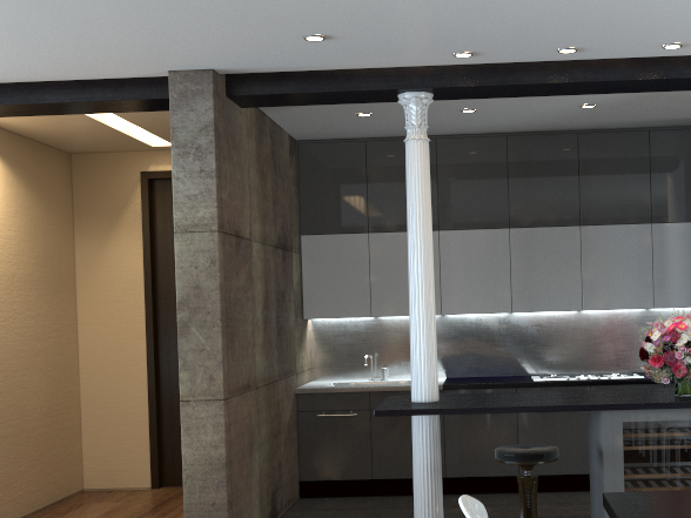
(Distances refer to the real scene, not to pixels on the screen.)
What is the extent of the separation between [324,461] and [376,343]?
1.27 meters

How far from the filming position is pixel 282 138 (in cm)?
846

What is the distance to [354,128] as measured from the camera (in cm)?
852

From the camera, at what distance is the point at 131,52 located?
598cm

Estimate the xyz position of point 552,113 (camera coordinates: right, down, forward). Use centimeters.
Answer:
(159, -112, 797)

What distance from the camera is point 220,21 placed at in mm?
5373

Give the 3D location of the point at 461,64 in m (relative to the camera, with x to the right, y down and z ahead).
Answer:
(0.70, -1.17, 6.32)

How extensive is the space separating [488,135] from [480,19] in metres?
3.52

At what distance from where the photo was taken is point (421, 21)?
5391 millimetres

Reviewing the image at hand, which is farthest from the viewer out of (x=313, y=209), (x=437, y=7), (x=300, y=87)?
(x=313, y=209)

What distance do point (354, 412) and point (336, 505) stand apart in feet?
2.54

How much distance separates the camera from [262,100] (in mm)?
6824

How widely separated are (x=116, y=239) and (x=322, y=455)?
8.94ft

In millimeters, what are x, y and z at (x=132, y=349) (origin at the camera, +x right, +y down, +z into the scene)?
(-1876, 807, 9414)

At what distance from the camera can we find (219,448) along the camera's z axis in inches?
248

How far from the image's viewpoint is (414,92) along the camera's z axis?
6607 millimetres

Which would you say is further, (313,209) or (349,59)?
(313,209)

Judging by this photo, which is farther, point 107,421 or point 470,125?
point 107,421

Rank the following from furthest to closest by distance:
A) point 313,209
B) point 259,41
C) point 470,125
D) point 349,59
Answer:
point 313,209
point 470,125
point 349,59
point 259,41

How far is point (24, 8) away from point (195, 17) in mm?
783

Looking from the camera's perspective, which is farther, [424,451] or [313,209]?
[313,209]

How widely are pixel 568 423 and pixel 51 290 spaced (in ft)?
14.5

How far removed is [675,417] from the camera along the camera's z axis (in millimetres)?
5980
